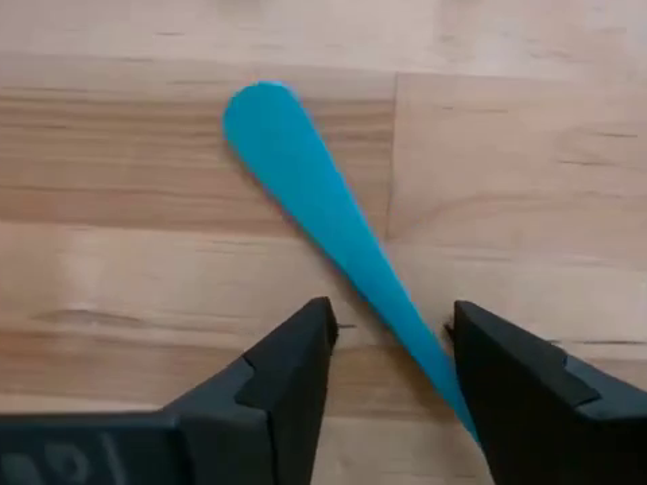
Between the spot at [355, 367] and the teal-blue silverware handle at [306, 175], what's the distance? A rough figure will do. 5 centimetres
Guess how far the spot at [643, 256] is from the lens. A rough figure will do. 10 centimetres
How far away from the viewer does the teal-blue silverware handle at [306, 175] sit? A rough figure will do. 11 centimetres
Camera-to-spot at [252, 101] range? A rough figure will do. 11 centimetres
camera to the spot at [22, 62] distance pls
A rough figure will do. 12 centimetres
